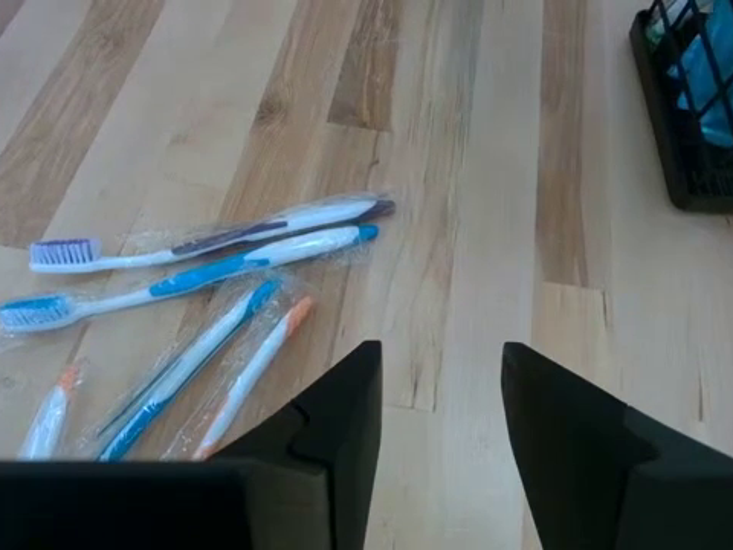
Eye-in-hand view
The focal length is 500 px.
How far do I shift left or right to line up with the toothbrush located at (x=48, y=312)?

The side-to-side move that centers the gripper on the toothbrush located at (x=48, y=312) is 6.8 inches left.

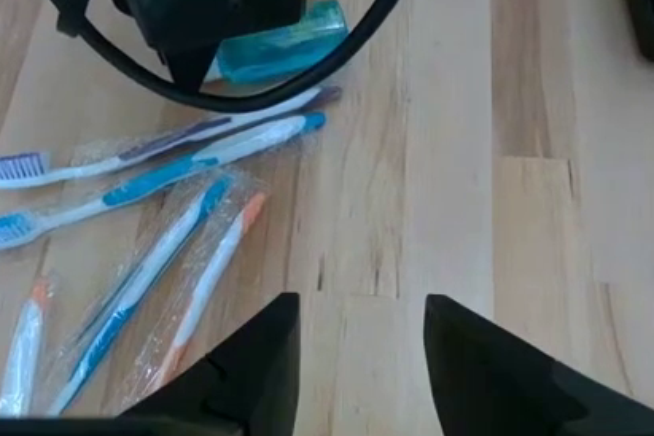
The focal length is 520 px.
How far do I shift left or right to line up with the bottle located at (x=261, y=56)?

The side-to-side move that centers the gripper on the bottle located at (x=261, y=56) is 1.5 inches left.

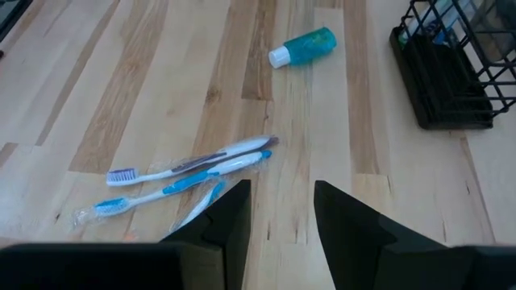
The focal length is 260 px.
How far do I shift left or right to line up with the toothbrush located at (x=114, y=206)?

The side-to-side move that centers the gripper on the toothbrush located at (x=114, y=206) is 5.9 inches left.

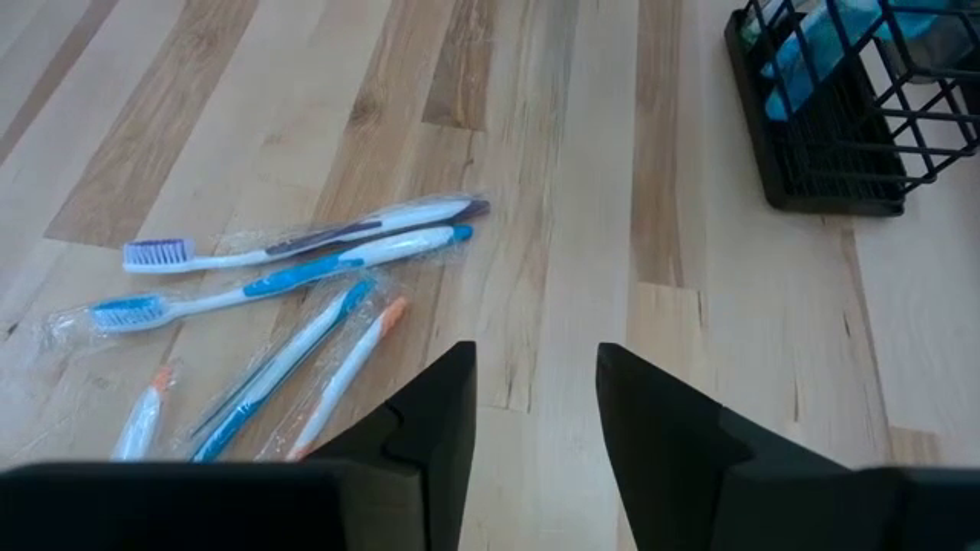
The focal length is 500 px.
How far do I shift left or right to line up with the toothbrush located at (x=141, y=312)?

The side-to-side move that centers the gripper on the toothbrush located at (x=141, y=312) is 6.8 inches left.

